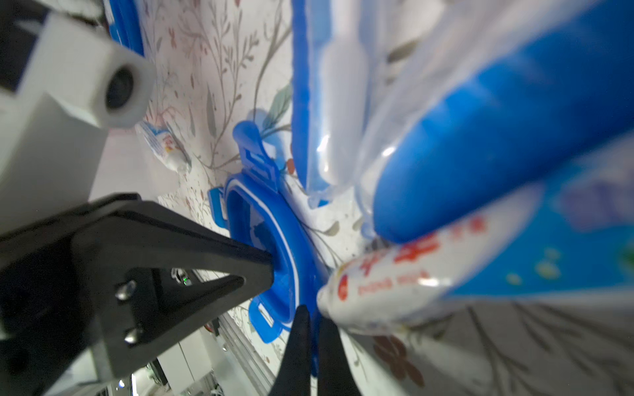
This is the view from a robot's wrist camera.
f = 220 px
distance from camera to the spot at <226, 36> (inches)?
4 inches.
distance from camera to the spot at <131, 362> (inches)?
4 inches.
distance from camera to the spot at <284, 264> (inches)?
5 inches.
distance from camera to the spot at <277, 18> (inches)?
3 inches.
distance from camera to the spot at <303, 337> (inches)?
3 inches.
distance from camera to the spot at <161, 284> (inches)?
4 inches.
